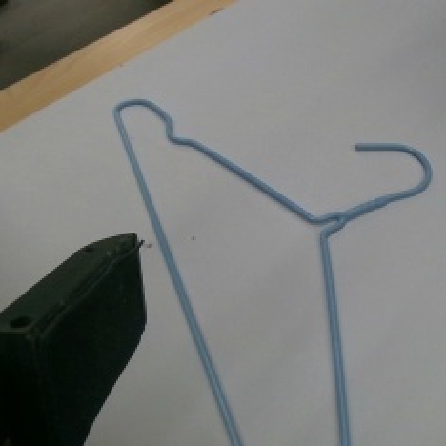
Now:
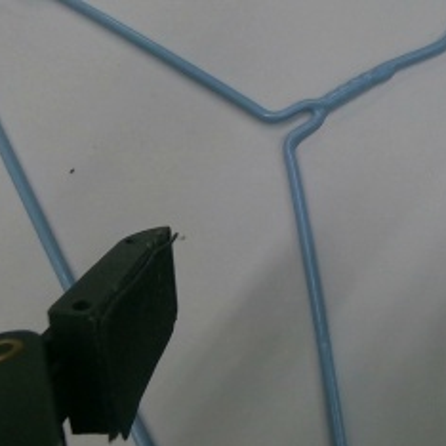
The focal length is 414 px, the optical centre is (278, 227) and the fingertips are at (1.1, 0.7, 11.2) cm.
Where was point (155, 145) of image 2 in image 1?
[244, 229]
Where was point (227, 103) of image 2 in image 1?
[289, 210]
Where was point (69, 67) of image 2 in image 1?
[199, 182]
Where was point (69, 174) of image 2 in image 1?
[192, 240]
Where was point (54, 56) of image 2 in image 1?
[190, 175]
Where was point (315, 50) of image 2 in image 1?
[342, 186]
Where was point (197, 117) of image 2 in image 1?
[270, 216]
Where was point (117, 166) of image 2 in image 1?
[220, 238]
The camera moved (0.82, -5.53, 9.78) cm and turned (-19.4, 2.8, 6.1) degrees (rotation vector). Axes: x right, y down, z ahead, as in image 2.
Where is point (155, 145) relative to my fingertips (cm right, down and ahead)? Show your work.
In image 1: (244, 229)
Lens distortion: small
Corrected for the turn = (244, 229) rotated by (19.4, -2.8, -6.1) degrees = (213, 88)
Disparity in x = 213 − 155 = 58 px
Pixels from centre = 213 − 278 = -65 px
Depth = (focal length × move right − pixels from centre × move ahead) ÷ disparity = (414 × 0.82 − (-65) × 9.78) ÷ 58 = (339.48 − (-635.7)) ÷ 58 = 975.18 ÷ 58 = 16.8 cm
Right of the camera = (x − centre x) × depth ÷ focal length = (155 − 278) × 16.8 ÷ 414 = -5.0 cm
Down from the camera = (y − centre y) × depth ÷ focal length = (145 − 227) × 16.8 ÷ 414 = -3.3 cm
Offset = (right, down, depth) − fingertips = (-5.0, -3.3, 16.8) − (1.1, 0.7, 11.2) = (-6.1, -4.0, 5.6) cm
Between the fingers? no
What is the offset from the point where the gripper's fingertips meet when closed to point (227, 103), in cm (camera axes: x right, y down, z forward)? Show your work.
In image 1: (289, 210)
Lens distortion: small
Corrected for the turn = (289, 210) rotated by (19.4, -2.8, -6.1) degrees = (259, 62)
Disparity in y = 62 − 103 = -41 px
Pixels from centre = 62 − 227 = -165 px
Depth = (focal length × move down − pixels from centre × move ahead) ÷ disparity = (414 × (-5.53) − (-165) × 9.78) ÷ (-41) = (-2289.42 − (-1613.7)) ÷ (-41) = -675.72 ÷ (-41) = 16.5 cm
Right of the camera = (x − centre x) × depth ÷ focal length = (227 − 278) × 16.5 ÷ 414 = -2.0 cm
Down from the camera = (y − centre y) × depth ÷ focal length = (103 − 227) × 16.5 ÷ 414 = -4.9 cm
Offset = (right, down, depth) − fingertips = (-2.0, -4.9, 16.5) − (1.1, 0.7, 11.2) = (-3.1, -5.6, 5.3) cm
Between the fingers? no
